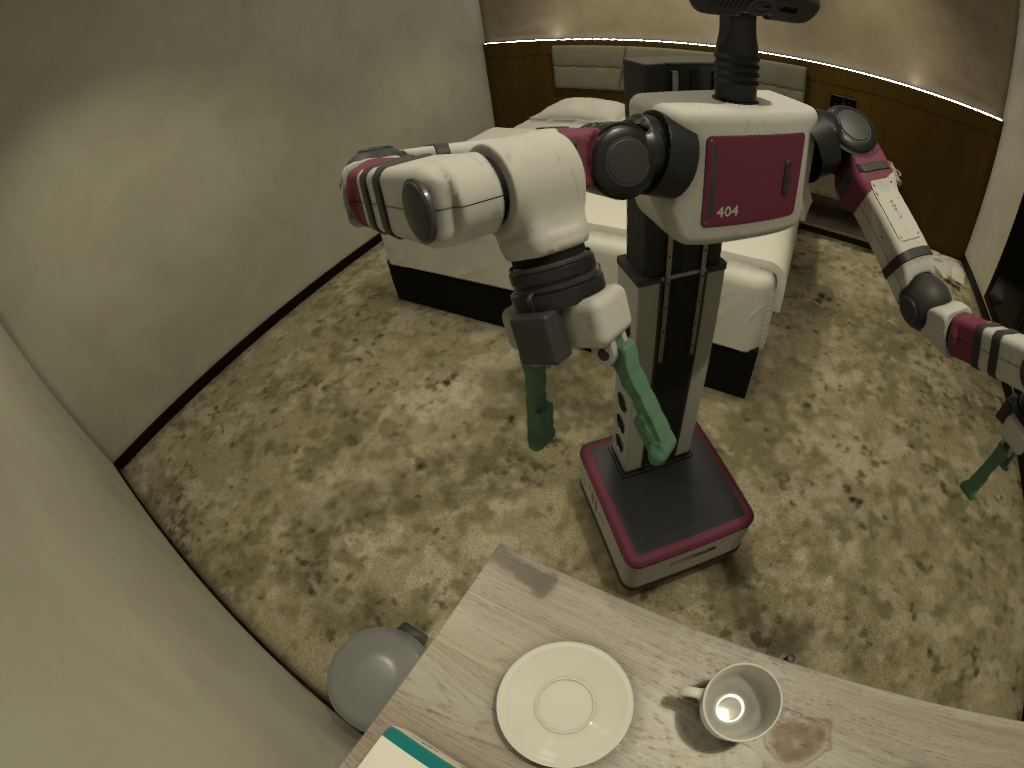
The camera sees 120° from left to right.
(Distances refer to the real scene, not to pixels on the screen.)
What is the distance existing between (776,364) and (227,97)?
282.5 centimetres

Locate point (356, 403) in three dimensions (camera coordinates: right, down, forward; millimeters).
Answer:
(-661, 83, 2014)

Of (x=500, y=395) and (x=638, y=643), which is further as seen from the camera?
(x=500, y=395)

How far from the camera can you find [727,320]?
1565 millimetres

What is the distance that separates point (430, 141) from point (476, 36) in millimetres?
1007

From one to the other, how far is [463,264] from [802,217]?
1.565 meters

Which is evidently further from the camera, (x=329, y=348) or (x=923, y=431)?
(x=329, y=348)

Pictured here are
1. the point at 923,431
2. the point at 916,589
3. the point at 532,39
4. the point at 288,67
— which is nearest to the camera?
the point at 916,589

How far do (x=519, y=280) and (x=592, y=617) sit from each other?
1.370ft

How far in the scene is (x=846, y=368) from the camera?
1795 mm

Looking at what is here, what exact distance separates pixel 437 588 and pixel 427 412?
745 mm

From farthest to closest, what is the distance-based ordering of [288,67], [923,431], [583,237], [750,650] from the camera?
1. [288,67]
2. [923,431]
3. [750,650]
4. [583,237]

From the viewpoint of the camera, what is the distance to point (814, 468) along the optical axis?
149.3cm

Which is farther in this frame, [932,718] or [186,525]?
[186,525]

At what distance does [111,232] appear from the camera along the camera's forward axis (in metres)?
1.577

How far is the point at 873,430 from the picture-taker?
1551 mm

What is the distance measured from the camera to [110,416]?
70.71 inches

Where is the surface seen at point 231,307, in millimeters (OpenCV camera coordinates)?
(-1482, -404, 2281)

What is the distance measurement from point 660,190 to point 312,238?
251.7cm

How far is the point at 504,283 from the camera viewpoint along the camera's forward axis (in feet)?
6.664

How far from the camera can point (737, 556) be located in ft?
4.360

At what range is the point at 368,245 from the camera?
2998 millimetres

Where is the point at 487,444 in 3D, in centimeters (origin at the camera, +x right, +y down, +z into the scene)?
(-8.9, 22.0, 177.5)
